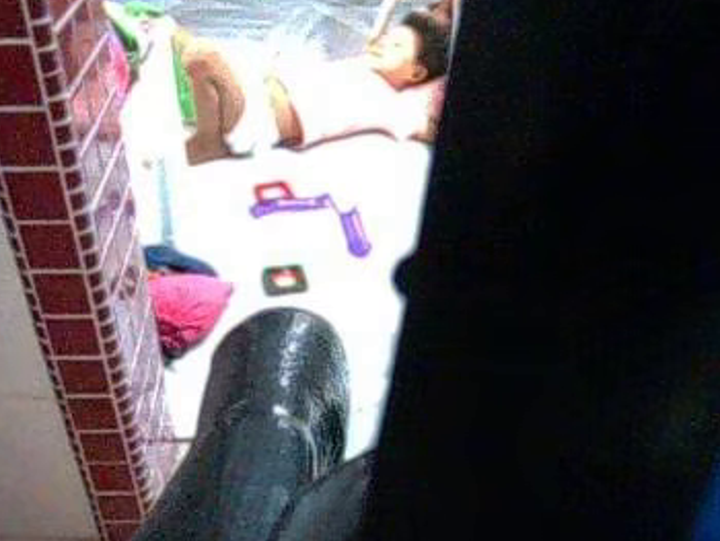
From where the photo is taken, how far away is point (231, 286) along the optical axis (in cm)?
135.4

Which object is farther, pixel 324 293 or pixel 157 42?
pixel 324 293

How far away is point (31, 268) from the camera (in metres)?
0.724

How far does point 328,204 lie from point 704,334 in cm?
156.9

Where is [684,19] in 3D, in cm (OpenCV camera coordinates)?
(1.7, -1.3, 4.8)

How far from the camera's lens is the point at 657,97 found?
4.9 cm

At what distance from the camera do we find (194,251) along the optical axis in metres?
1.467

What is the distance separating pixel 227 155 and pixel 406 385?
5.726 ft

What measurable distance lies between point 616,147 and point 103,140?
2.474 ft

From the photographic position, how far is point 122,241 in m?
0.813

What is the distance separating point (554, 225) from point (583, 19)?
1.1 centimetres

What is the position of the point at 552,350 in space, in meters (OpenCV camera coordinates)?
(0.012, 0.005, 0.052)

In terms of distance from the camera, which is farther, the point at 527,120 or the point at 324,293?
the point at 324,293

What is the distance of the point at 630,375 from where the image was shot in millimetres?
51

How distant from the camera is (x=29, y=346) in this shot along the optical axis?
2.550 ft

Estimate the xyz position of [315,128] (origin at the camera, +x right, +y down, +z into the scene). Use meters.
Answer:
(-0.098, -0.300, 1.810)

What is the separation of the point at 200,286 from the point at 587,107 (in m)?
1.274

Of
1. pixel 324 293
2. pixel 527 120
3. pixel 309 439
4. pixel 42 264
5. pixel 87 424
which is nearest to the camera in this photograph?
pixel 527 120

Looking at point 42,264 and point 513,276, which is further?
point 42,264

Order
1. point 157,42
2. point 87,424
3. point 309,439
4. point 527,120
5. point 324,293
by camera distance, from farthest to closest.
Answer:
1. point 324,293
2. point 157,42
3. point 87,424
4. point 309,439
5. point 527,120

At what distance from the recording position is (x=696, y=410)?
52mm

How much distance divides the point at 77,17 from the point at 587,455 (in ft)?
2.326

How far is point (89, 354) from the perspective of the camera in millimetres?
779
